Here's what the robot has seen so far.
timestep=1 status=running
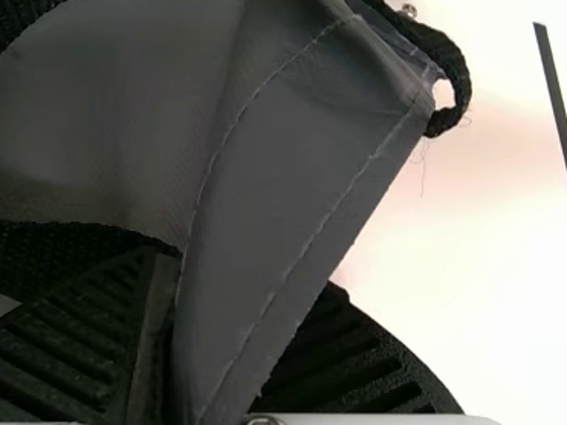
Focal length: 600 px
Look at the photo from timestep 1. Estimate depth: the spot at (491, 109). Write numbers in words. twenty-one inches
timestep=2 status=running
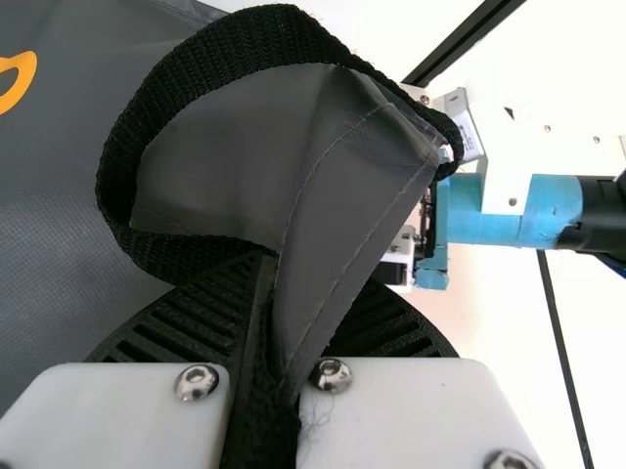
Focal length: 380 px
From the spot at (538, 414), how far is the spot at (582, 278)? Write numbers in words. nine inches
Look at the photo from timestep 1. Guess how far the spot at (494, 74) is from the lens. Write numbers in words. twenty-two inches
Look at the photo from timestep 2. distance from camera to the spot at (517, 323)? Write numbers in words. nineteen inches
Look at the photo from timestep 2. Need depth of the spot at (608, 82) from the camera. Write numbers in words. twenty-one inches
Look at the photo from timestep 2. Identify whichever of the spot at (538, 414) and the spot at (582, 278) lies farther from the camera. the spot at (582, 278)
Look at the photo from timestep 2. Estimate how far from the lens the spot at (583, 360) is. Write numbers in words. twenty inches
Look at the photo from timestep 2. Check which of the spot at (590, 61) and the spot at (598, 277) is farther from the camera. the spot at (598, 277)
